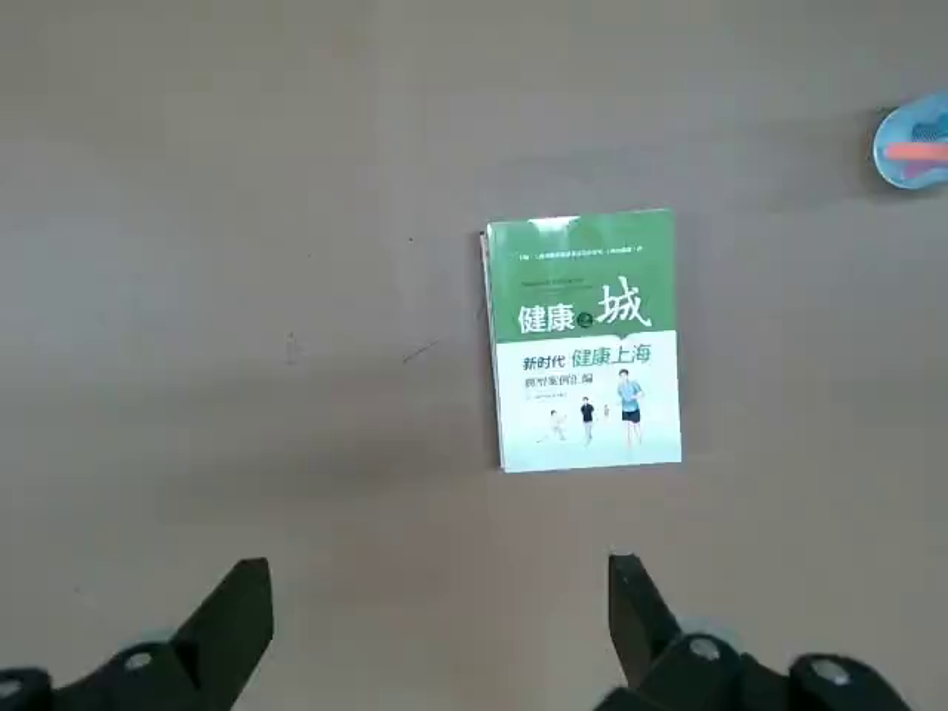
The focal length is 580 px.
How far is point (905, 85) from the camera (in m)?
0.56
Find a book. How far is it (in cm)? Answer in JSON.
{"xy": [581, 288], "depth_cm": 53.7}
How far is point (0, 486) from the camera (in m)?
0.60
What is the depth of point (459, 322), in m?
0.58
